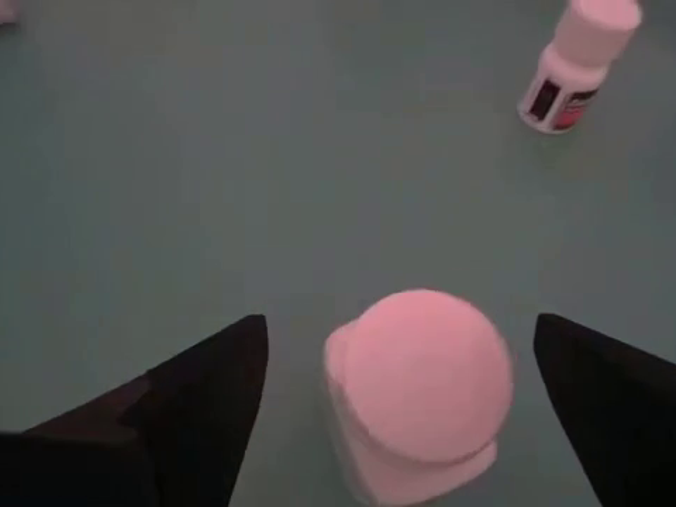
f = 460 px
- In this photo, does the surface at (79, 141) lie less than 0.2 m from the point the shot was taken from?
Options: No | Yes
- No
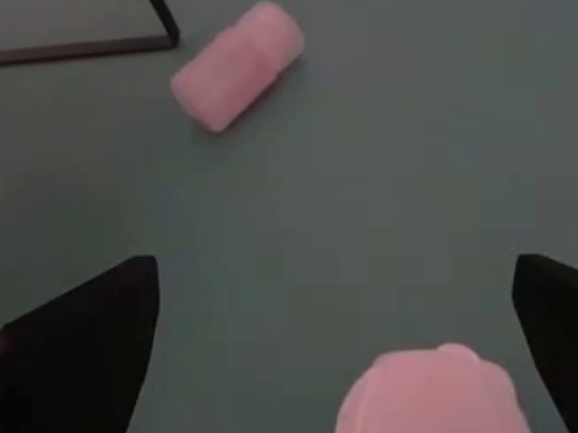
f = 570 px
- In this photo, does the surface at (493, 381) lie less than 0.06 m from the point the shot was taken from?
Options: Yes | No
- No
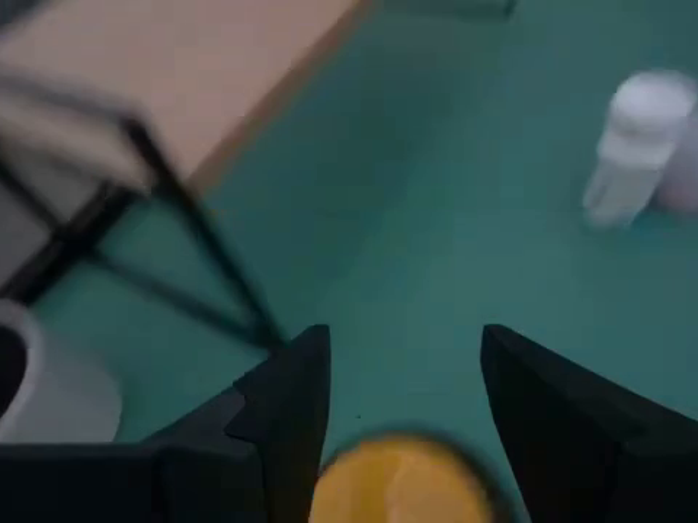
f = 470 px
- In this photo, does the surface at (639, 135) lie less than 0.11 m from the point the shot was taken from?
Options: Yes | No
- No
